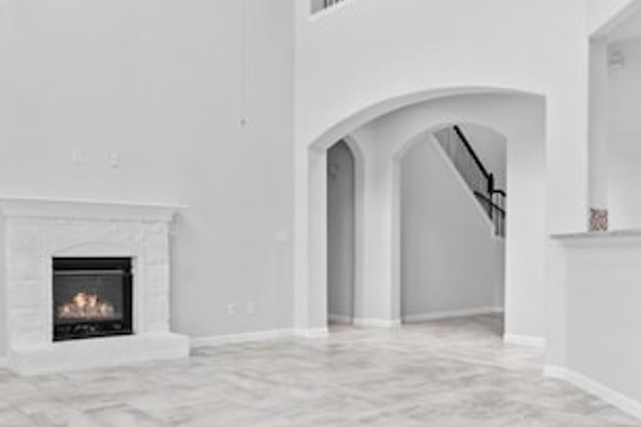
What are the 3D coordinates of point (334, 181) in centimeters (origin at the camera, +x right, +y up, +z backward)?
(17, 50, -997)

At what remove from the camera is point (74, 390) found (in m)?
4.49

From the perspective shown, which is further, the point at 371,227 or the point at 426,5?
the point at 371,227

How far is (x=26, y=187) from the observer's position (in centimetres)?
557

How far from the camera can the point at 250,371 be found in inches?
211

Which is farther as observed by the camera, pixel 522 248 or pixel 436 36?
pixel 522 248

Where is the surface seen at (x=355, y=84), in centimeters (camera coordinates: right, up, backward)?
(36, 144, -725)

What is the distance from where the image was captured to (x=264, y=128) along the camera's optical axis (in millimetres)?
7555

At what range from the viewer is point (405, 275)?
31.6 ft

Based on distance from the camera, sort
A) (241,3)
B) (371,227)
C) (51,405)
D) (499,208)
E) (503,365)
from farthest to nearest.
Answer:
1. (499,208)
2. (371,227)
3. (241,3)
4. (503,365)
5. (51,405)

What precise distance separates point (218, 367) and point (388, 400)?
72.2 inches

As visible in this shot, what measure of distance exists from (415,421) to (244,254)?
12.6ft

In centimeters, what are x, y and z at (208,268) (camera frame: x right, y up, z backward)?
(-128, -63, -695)

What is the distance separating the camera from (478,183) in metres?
11.4

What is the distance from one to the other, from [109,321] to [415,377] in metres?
3.09

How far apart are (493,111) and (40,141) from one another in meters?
5.19

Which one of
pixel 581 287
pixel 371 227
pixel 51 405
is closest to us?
pixel 51 405

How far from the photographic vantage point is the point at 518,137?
778 centimetres

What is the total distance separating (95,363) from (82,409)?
61.0 inches

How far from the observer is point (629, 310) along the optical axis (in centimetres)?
425

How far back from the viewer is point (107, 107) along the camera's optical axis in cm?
616

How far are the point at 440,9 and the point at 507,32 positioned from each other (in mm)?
854

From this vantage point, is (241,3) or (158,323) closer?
(158,323)
